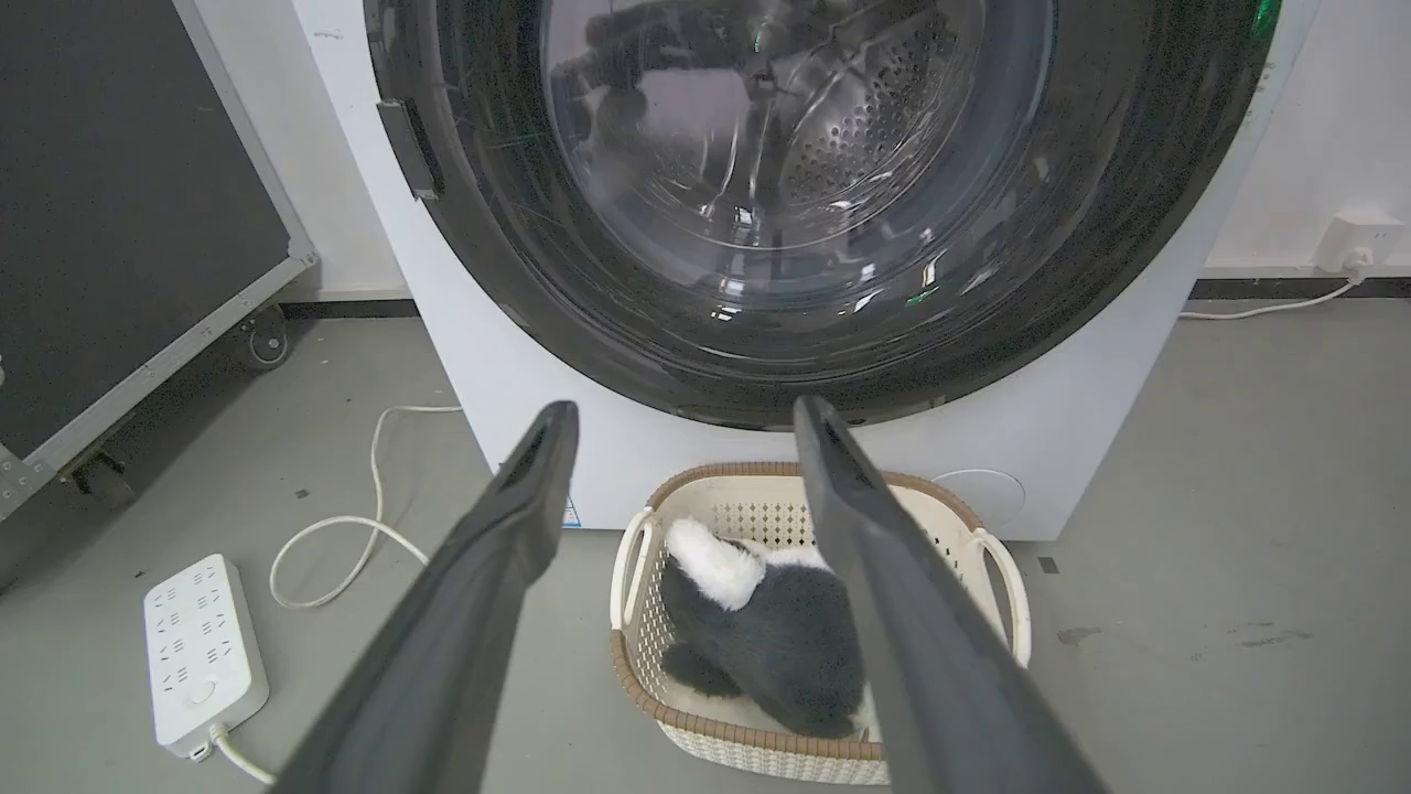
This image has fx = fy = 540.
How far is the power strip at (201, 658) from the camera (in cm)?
57.5
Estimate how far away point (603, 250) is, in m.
0.40
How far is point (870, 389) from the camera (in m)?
0.39
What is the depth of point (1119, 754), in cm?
43.2
